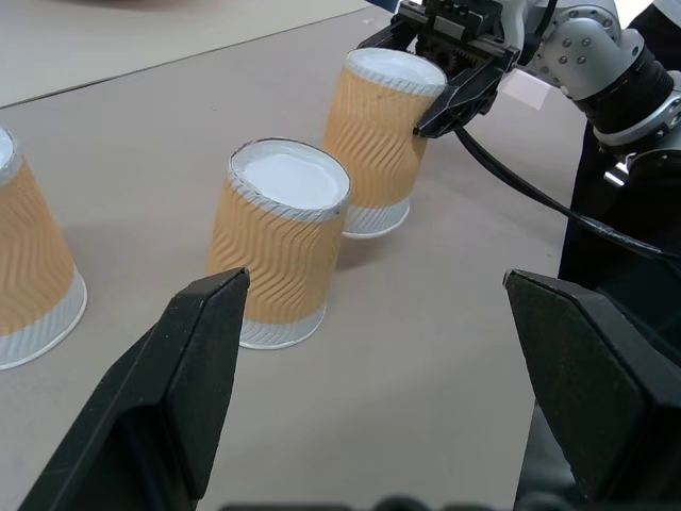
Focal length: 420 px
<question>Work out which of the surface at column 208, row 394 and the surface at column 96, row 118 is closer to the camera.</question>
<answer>the surface at column 208, row 394</answer>
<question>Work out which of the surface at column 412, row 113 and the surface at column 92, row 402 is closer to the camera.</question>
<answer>the surface at column 92, row 402</answer>
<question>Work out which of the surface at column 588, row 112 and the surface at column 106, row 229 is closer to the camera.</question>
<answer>the surface at column 106, row 229</answer>
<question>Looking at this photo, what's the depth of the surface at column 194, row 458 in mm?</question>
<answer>about 67 millimetres</answer>
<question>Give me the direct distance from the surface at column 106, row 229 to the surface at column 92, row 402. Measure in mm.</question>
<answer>about 202 millimetres</answer>
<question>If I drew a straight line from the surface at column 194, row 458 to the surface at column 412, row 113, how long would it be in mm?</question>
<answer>about 187 millimetres</answer>
